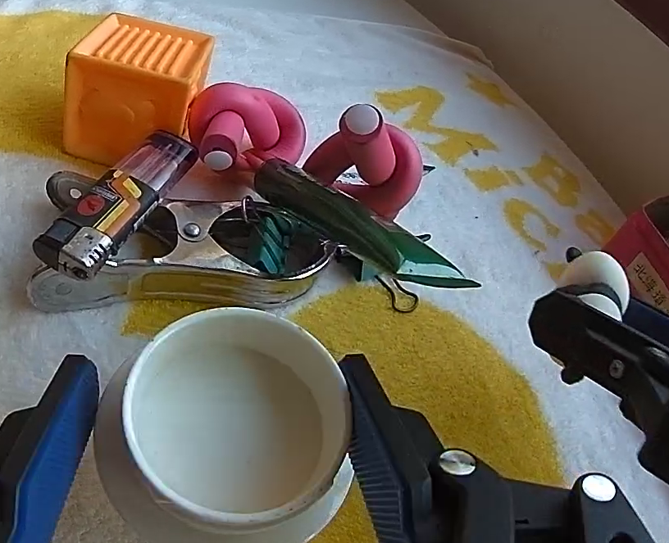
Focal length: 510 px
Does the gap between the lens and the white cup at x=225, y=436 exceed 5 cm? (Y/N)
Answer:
Y.
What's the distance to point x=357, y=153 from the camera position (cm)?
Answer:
Approximately 16.6 cm.
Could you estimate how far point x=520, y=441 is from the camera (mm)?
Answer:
That's 193 mm.
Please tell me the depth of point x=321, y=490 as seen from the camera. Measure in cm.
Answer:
Maybe 9.3 cm.
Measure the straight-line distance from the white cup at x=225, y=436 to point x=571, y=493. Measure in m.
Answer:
Roughly 0.071 m.
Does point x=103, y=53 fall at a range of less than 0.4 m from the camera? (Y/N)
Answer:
Y.
